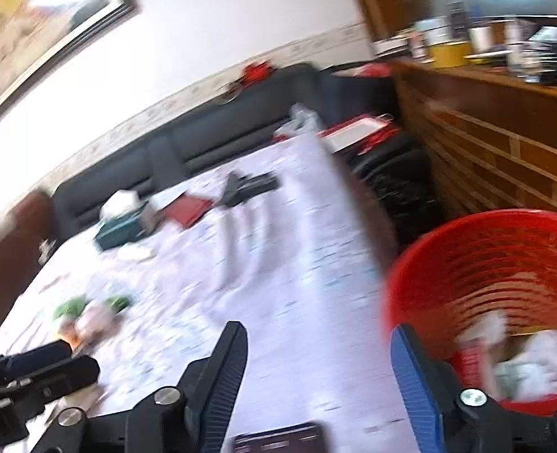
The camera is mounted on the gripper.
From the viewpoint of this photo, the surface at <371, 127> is 1.241m away.
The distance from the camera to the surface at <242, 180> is 0.670m.
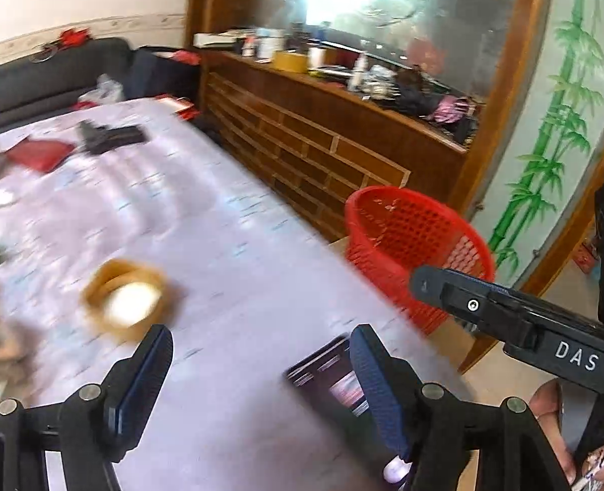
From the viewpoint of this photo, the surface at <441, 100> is 0.586m away.
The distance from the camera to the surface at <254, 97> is 0.905m.
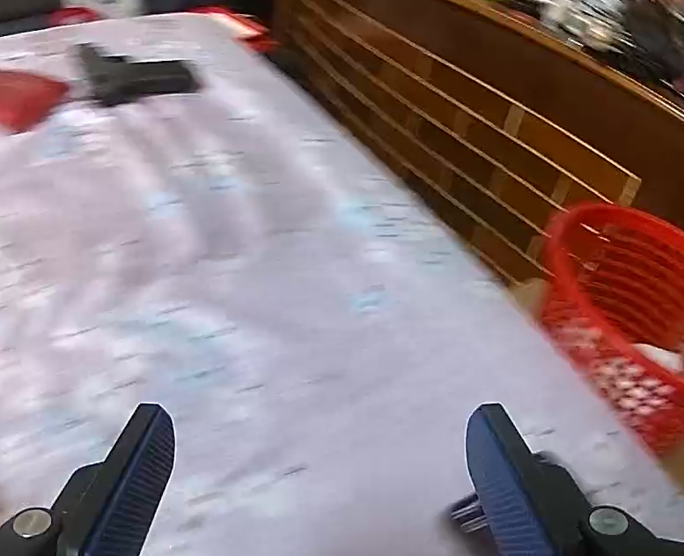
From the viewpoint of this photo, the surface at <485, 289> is 0.355m away.
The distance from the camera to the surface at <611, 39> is 0.569m.
